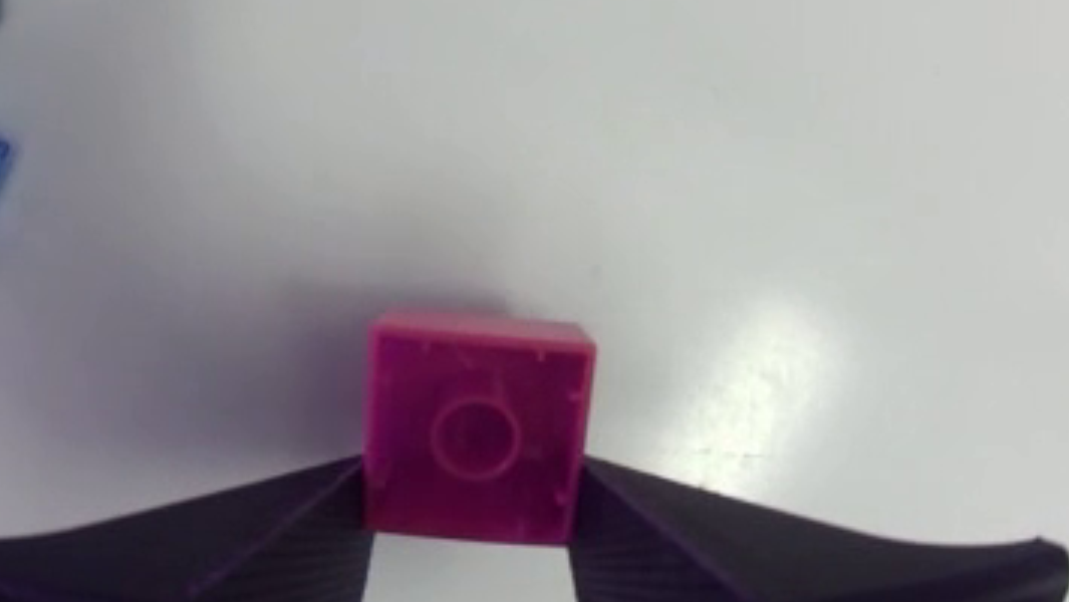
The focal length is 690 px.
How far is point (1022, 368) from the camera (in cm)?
13.5
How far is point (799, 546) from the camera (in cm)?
5.3
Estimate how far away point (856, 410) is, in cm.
13.3
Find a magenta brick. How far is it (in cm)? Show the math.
Location: (483, 380)
Endpoints: (367, 418), (583, 436)
Size in the image = √((583 − 367)² + (436 − 418)²) = 217 px
Actual size ≈ 3.0 cm
Depth = focal length × actual size / size in the image = 690 × 3.0 / 217 = 9.5 cm
